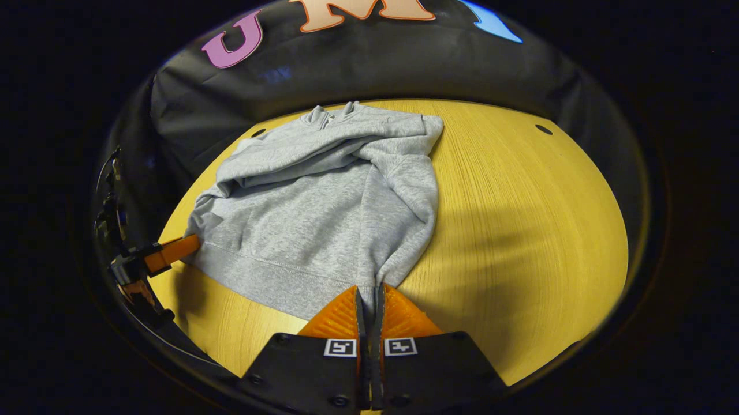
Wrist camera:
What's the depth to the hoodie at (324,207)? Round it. 20 centimetres.
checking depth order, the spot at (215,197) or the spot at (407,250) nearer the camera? The spot at (407,250).
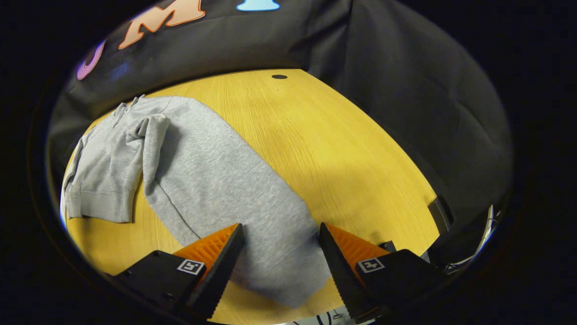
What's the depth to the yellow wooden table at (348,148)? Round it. 25 centimetres.
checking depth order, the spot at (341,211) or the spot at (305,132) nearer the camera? The spot at (341,211).
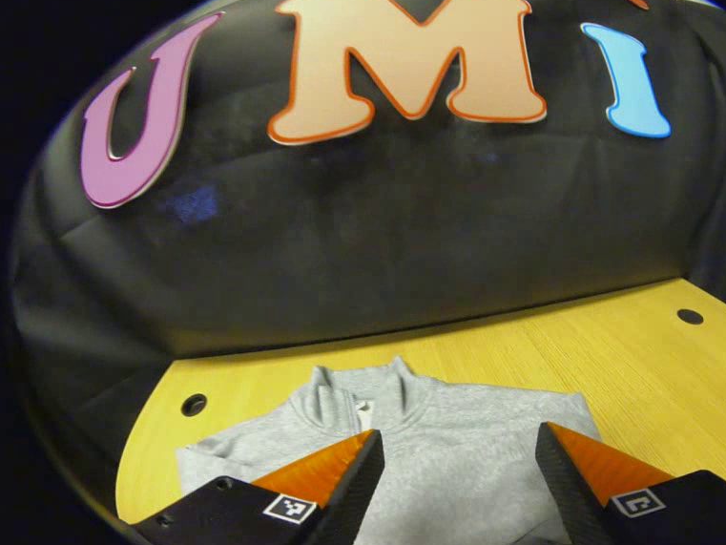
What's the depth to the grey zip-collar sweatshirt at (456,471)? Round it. 20 centimetres.
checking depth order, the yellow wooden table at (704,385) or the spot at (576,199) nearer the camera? The yellow wooden table at (704,385).
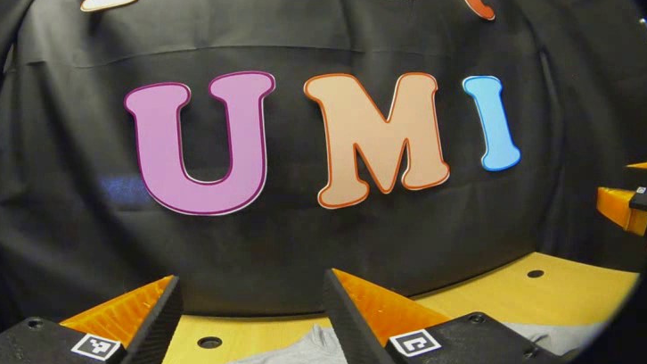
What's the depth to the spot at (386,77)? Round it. 61 centimetres.
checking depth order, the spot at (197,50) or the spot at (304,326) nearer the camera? The spot at (197,50).
